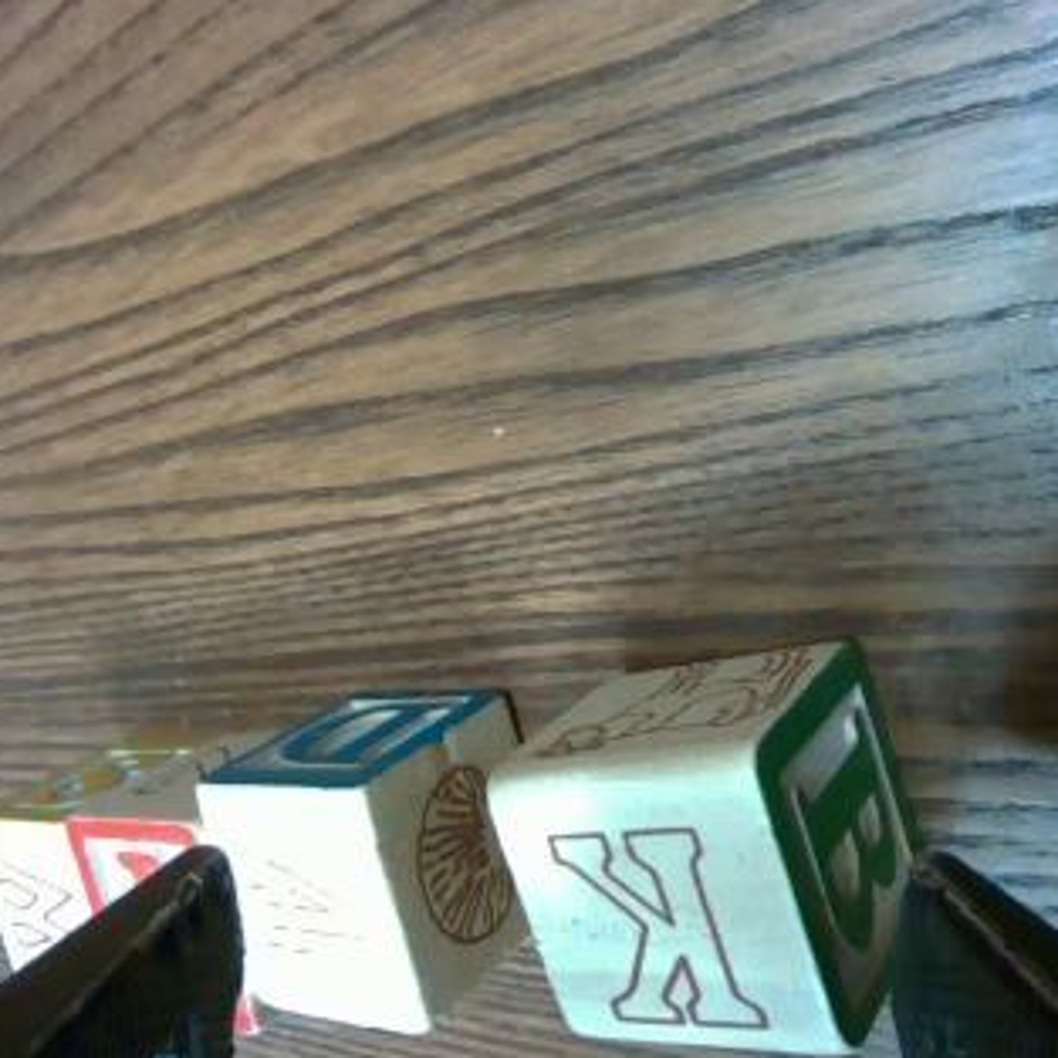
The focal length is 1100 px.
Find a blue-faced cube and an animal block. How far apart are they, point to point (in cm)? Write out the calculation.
Blue-faced cube: at (349, 806), depth ≈ 12.1 cm
Animal block: at (701, 802), depth ≈ 9.5 cm
Gap in the image plane ≈ 3.6 cm
Depth gap = 12.1 - 9.5 = 2.6 cm
Distance = √(gap in the image plane² + depth gap²) = √(3.6² + 2.6²) = 4.4 cm
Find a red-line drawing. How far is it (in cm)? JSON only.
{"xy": [718, 694], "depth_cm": 11.1}
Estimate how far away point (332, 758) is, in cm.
13.2
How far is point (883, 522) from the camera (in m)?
0.11
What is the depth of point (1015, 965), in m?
0.07
